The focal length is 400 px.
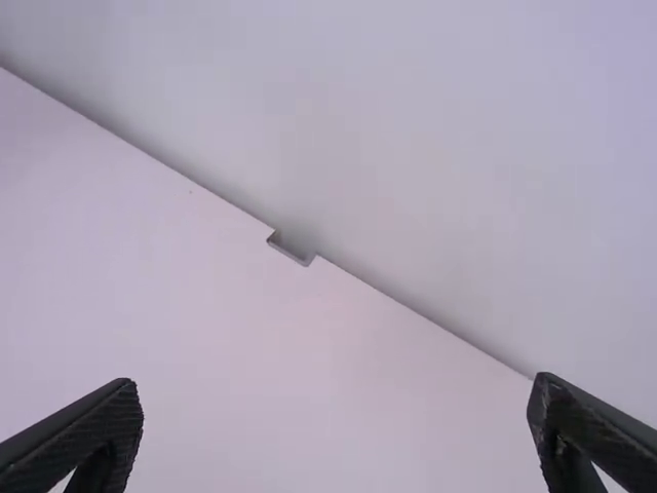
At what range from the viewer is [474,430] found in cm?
43.1

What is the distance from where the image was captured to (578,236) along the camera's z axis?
1.356 feet

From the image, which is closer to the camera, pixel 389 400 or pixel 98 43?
pixel 389 400

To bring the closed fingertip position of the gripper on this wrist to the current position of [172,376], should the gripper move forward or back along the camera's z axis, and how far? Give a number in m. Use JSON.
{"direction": "forward", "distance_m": 0.272}

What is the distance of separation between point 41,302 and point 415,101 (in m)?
0.411

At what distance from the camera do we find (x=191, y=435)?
0.337m

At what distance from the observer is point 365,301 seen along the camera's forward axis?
512 mm

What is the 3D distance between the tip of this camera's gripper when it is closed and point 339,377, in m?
0.342

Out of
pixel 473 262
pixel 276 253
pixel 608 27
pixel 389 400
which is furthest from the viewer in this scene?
pixel 276 253

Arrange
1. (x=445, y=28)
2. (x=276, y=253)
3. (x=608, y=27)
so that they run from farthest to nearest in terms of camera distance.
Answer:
(x=276, y=253) → (x=445, y=28) → (x=608, y=27)

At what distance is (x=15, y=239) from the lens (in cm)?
40.8

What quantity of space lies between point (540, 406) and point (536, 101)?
355mm

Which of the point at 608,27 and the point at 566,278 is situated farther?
the point at 566,278

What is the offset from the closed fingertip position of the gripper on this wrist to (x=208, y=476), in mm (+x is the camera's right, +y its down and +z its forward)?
(-98, 146, 226)

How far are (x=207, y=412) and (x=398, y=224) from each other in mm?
295

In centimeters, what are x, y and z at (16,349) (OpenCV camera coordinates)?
(-26.6, 8.4, 33.8)

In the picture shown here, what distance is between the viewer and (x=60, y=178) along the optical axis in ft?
1.591

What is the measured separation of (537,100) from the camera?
36.5 cm

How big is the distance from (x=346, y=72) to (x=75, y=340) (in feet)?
1.214

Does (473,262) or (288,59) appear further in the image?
(473,262)

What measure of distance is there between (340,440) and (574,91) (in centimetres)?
37.9

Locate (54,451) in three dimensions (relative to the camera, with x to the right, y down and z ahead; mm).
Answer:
(-46, 34, 67)

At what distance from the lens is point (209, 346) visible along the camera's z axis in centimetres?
39.9

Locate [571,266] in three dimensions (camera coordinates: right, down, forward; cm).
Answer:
(26.1, 1.7, 43.3)

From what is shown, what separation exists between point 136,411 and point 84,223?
431 mm

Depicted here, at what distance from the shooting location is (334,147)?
0.474m

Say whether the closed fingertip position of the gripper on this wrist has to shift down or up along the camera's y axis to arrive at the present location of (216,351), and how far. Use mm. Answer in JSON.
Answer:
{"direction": "down", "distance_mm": 65}
